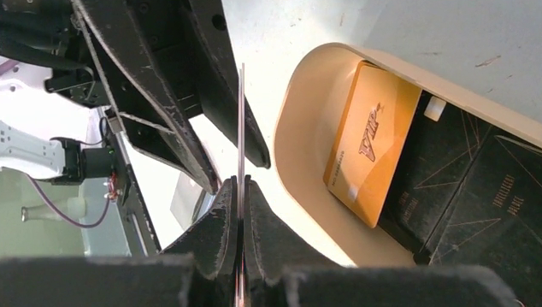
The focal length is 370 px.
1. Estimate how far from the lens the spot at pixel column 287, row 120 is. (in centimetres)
25.1 cm
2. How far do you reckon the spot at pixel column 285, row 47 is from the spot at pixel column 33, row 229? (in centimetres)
121.4 cm
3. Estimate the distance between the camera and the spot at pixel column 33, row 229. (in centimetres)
116.0 cm
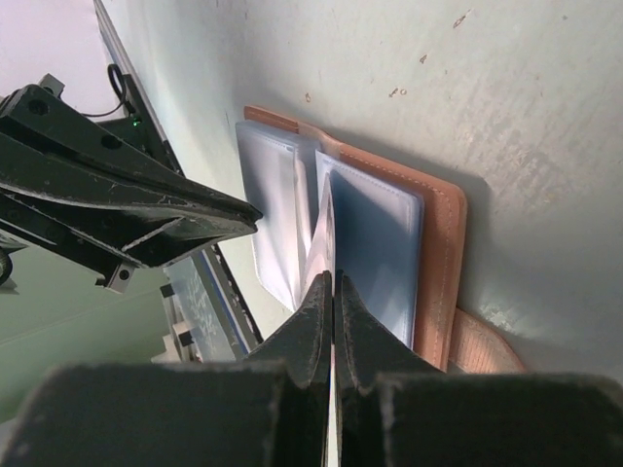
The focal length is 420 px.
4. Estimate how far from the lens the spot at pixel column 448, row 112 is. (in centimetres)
11.1 cm
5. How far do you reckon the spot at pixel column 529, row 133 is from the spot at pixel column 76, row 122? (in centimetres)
20.3 cm
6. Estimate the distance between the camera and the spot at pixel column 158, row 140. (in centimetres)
51.2 cm
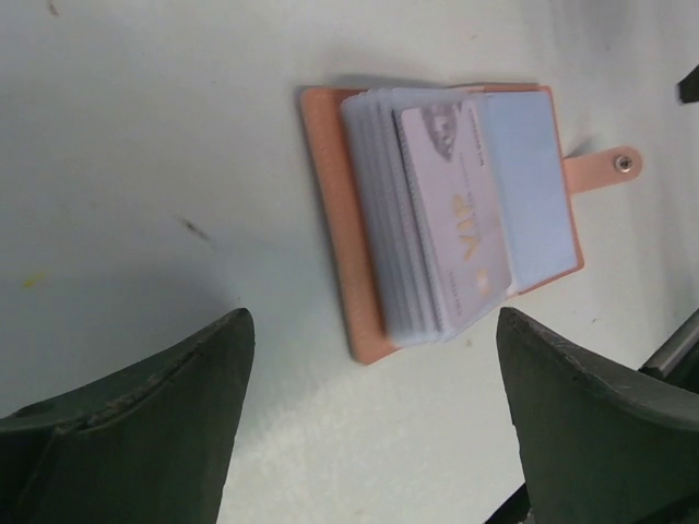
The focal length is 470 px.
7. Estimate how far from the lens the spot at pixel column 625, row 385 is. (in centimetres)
8.2 cm
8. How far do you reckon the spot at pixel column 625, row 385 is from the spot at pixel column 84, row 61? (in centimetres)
15.3 cm
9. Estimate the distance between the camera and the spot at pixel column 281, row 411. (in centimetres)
16.2 cm
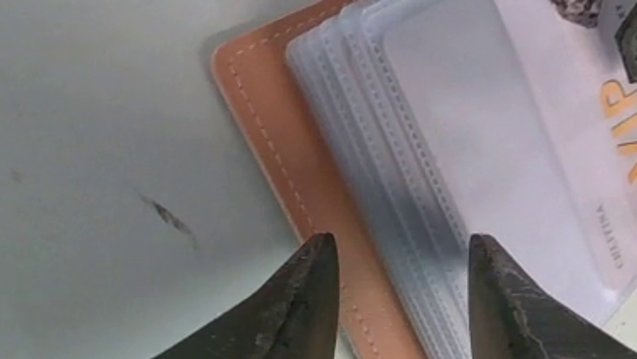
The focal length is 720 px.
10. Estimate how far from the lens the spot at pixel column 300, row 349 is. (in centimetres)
9.8 cm
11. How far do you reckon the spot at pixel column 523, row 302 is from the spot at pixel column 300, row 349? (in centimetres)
3.3 cm
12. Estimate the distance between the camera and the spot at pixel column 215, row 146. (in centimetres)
15.1 cm
